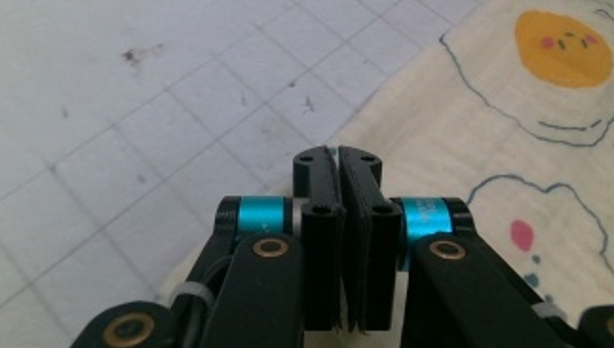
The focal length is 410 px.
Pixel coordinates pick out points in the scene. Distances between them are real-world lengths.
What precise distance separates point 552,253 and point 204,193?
0.10m

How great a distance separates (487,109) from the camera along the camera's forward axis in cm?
13.8

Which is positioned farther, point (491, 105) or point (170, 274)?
point (491, 105)

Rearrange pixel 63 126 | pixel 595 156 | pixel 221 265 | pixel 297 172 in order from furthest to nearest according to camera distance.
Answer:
pixel 595 156, pixel 63 126, pixel 297 172, pixel 221 265

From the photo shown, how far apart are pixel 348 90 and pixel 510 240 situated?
0.07 meters

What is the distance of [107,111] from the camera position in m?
0.12

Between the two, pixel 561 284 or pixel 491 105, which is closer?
pixel 561 284

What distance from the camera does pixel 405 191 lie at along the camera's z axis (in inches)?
4.18

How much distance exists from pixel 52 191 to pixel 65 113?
0.03 metres

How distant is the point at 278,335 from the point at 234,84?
3.75 inches

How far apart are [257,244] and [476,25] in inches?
5.09

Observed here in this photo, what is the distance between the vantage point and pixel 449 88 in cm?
14.0

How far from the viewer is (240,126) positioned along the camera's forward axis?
124 millimetres

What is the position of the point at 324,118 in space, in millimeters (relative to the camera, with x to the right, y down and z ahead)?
(5, -17, 130)

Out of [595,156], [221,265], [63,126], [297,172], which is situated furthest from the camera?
[595,156]

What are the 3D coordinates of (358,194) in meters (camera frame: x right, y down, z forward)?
(0.010, 0.004, 0.080)

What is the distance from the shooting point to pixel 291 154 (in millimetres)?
123

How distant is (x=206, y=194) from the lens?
0.11 meters

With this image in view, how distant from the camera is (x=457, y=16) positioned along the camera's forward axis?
0.526 feet

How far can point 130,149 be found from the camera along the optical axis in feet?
0.38

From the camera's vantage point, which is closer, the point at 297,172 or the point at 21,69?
the point at 297,172

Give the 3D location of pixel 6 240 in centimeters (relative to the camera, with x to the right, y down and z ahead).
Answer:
(-7.5, 1.7, 10.0)

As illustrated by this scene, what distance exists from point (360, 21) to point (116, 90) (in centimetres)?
8.8
